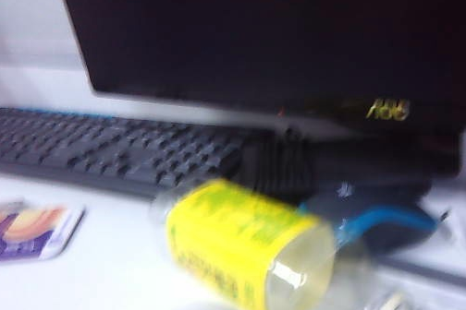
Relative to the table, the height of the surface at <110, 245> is 0 cm.
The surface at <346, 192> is 4 cm above the table.
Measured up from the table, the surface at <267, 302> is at 4 cm.
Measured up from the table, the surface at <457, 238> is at 0 cm.
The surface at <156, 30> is 14 cm above the table.
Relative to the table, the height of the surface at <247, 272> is 5 cm.
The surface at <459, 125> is 8 cm above the table.
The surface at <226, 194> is 6 cm above the table.
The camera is 19 cm above the table.
